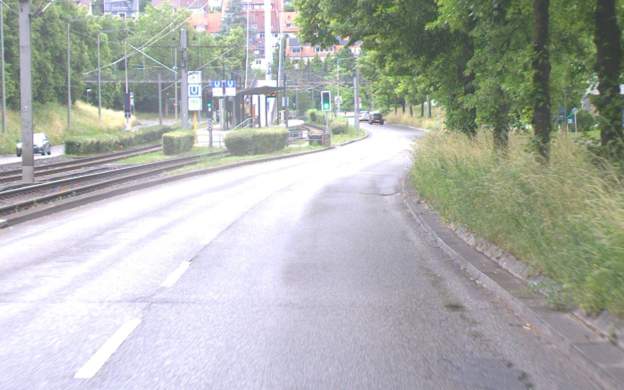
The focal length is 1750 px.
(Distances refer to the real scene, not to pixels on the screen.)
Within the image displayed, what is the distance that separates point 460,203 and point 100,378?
1800cm

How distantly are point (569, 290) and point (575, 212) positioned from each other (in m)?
1.63

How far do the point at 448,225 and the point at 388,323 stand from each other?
13.1m

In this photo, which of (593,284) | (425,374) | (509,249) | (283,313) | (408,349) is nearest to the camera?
(425,374)

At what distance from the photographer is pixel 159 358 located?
11.9 metres

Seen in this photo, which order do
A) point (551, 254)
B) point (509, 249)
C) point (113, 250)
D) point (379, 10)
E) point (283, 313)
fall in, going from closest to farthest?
point (283, 313) < point (551, 254) < point (509, 249) < point (113, 250) < point (379, 10)

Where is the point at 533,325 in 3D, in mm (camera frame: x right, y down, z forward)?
(1822, 1069, 14420)

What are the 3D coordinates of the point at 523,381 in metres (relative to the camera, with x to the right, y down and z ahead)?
(1.35, 1.18, 11.18)

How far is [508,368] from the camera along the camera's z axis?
38.4ft

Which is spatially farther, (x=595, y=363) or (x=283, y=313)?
(x=283, y=313)

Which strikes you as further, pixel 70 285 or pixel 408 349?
pixel 70 285

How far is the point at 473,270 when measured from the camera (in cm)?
1966

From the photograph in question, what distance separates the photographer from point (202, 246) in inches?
920

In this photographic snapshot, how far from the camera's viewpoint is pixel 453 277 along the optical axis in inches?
744

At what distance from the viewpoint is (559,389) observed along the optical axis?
10.9 metres

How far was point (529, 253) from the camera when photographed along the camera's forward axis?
17922mm

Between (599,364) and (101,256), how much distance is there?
10.8 meters

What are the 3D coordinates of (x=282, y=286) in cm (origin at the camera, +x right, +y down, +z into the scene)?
(-29, 91, 1760)

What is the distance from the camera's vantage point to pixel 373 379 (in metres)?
11.2

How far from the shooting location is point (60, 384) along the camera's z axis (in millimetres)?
10666

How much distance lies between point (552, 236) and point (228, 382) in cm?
655

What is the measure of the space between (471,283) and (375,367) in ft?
21.8

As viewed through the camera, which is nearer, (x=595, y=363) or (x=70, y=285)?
(x=595, y=363)
